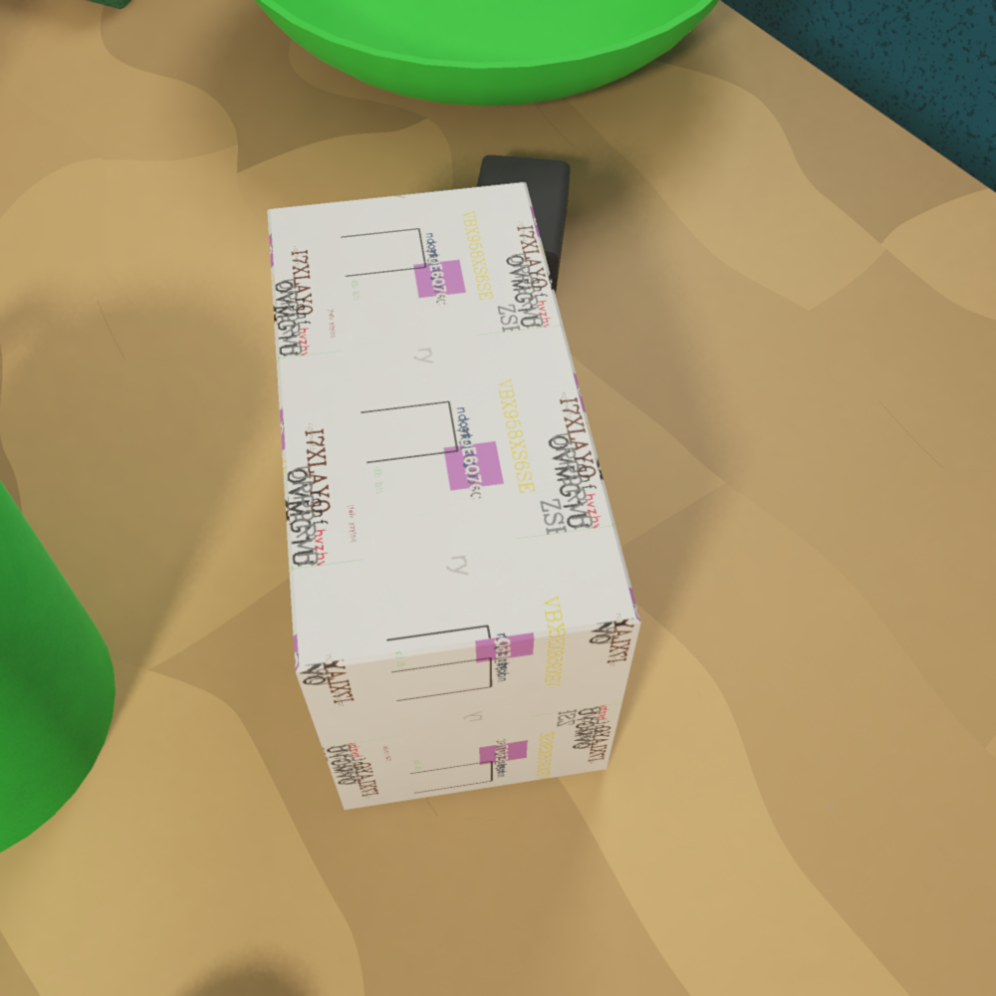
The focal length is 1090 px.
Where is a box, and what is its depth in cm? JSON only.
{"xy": [442, 500], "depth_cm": 21.4}
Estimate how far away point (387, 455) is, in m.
0.220
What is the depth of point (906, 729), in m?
0.269
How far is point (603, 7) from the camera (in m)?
0.433
